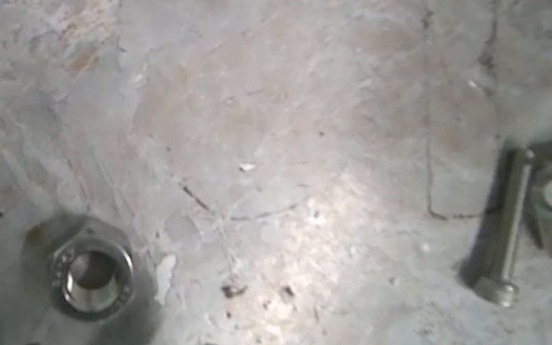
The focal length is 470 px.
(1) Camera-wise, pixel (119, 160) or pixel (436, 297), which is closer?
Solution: pixel (119, 160)
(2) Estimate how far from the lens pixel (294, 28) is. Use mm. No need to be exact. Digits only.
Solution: 114
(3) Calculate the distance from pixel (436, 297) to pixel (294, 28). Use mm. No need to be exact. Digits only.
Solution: 75
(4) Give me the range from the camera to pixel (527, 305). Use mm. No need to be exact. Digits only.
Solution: 154
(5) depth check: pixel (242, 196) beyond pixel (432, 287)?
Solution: no
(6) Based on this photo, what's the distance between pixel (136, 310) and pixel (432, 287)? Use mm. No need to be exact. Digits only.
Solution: 76
